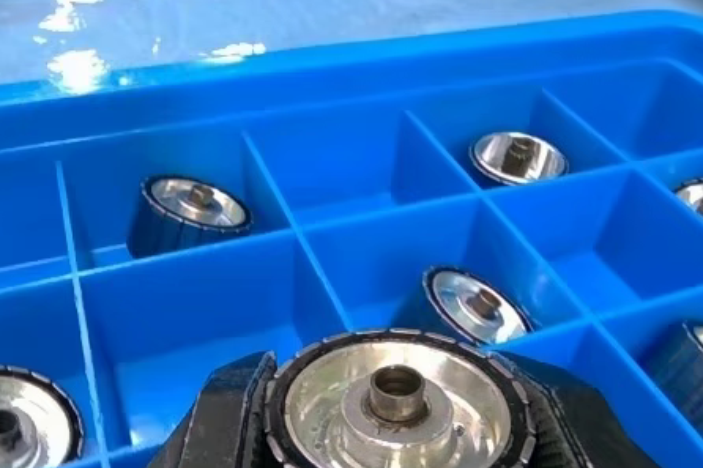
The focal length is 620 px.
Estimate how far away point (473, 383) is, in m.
0.083
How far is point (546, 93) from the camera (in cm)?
20.9
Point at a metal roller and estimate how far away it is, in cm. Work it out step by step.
Position in the image: (183, 213)
Edges: (135, 220), (237, 198)
Size in the image = √((237 − 135)² + (220 − 198)²) = 104 px
Physical size ≈ 3.0 cm
Depth = focal length × physical size / size in the image = 620 × 3.0 / 104 = 17.9 cm
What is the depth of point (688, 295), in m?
0.152
